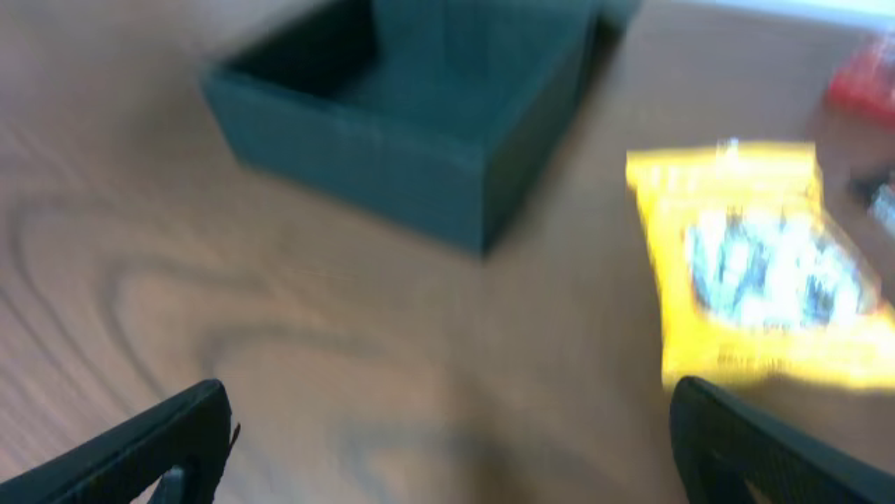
Compute the depth of the box at x=399, y=102 in camera coordinates.
A. 111.0 in
B. 29.3 in
C. 15.0 in
D. 57.0 in
C.

Which way and how far, horizontally and vertically, to line the fingers up with the box at x=399, y=102?
A. 1.6 in right, then 1.0 in up
B. 1.6 in right, then 1.0 in down
C. 1.6 in left, then 1.0 in down
D. 1.6 in left, then 1.0 in up
D.

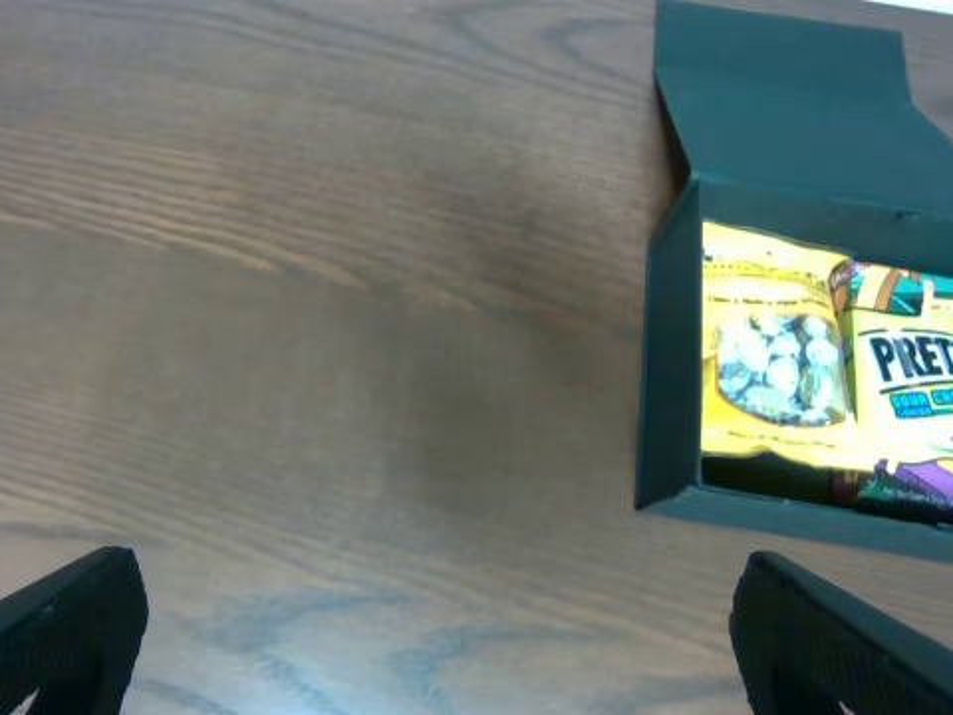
Compute the depth of the box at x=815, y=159 in camera coordinates.
A. 3.5 in
B. 15.8 in
C. 7.5 in
D. 33.4 in
B.

Which way and how far, horizontally and vertically, to line the fingers up with the box?
A. 9.4 in right, then 0.3 in up
B. 9.4 in left, then 0.3 in up
A.

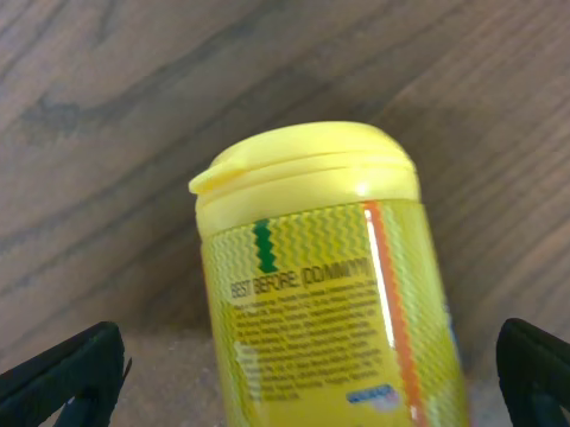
Compute the depth of the container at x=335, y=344 in camera coordinates.
A. 2.8 in
B. 1.9 in
C. 4.2 in
A.

Which way and how far, horizontally and vertically, to line the fingers up with the container?
0.2 in right, then 0.8 in up

